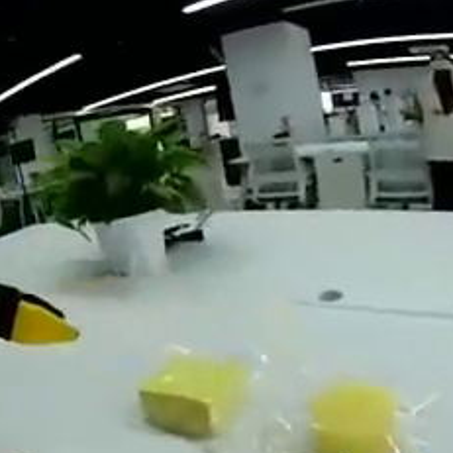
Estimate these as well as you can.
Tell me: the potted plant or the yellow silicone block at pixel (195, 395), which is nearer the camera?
yellow silicone block
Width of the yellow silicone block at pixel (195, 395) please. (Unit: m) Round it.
0.10
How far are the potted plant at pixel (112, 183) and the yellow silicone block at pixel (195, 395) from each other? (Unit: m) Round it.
0.52
